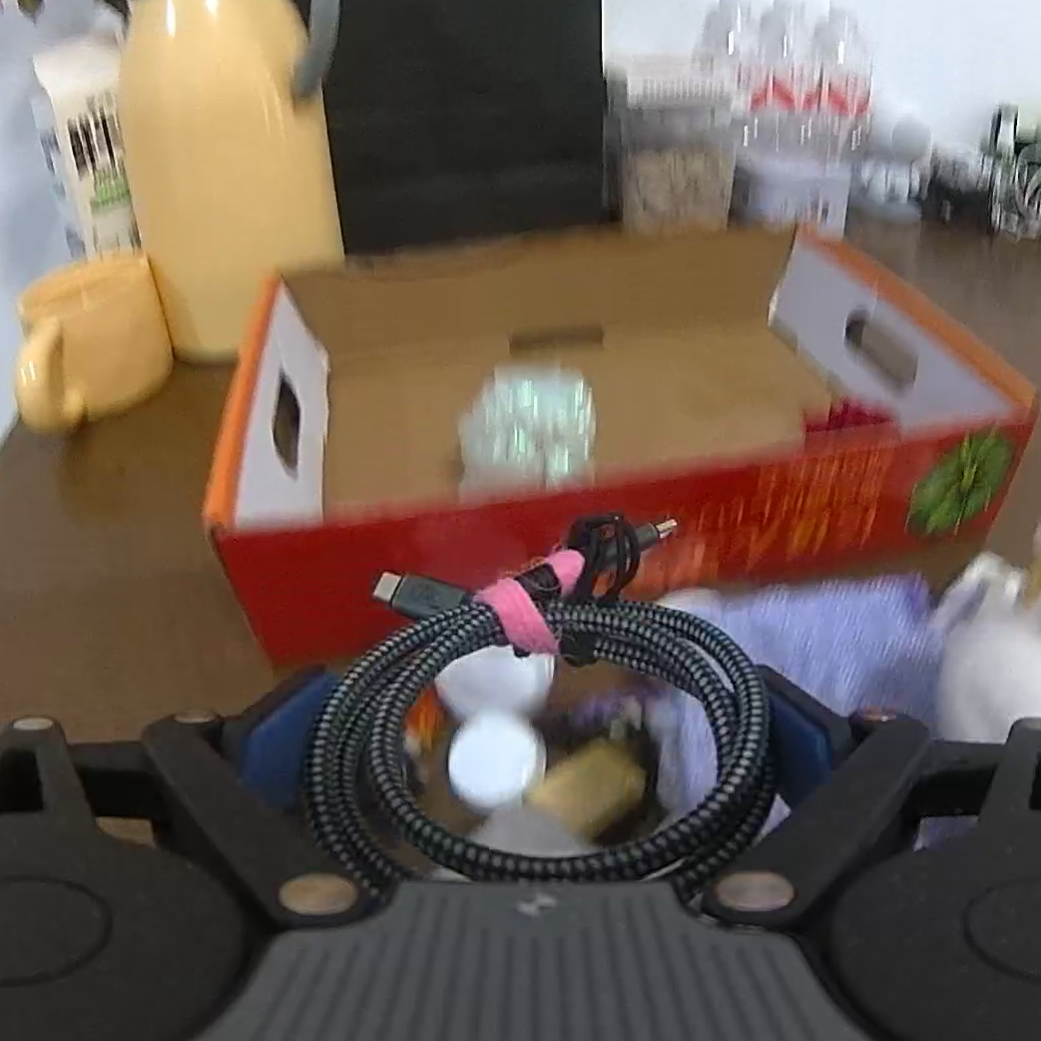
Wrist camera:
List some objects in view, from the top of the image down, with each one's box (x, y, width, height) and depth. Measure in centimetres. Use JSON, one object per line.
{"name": "clear plastic bottle", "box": [812, 3, 61, 151], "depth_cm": 62.2}
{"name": "white milk carton", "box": [33, 35, 106, 225], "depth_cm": 39.1}
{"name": "clear plastic container", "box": [620, 100, 118, 133], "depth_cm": 57.7}
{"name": "red cardboard box", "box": [205, 230, 832, 433], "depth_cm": 39.7}
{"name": "yellow mug", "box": [15, 253, 158, 178], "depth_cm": 39.1}
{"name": "purple cloth", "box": [650, 576, 294, 238], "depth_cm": 21.3}

